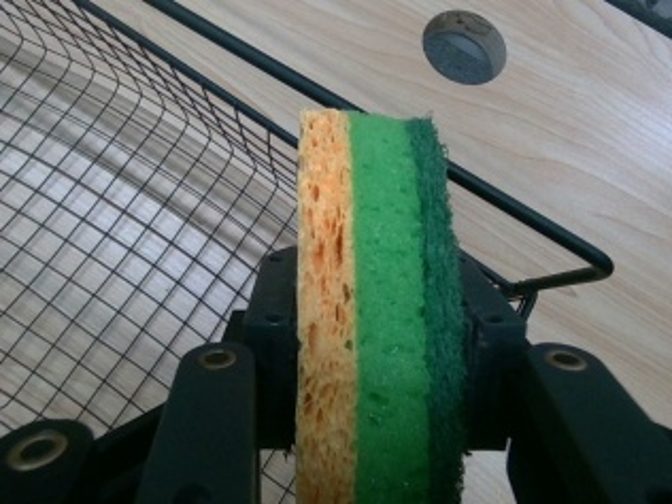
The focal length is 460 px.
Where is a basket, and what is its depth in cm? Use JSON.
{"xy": [64, 266], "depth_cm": 20.5}
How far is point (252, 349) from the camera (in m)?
0.08
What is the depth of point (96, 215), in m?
0.21
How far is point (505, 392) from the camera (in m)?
0.08
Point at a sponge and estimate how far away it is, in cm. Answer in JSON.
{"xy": [381, 430], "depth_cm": 7.0}
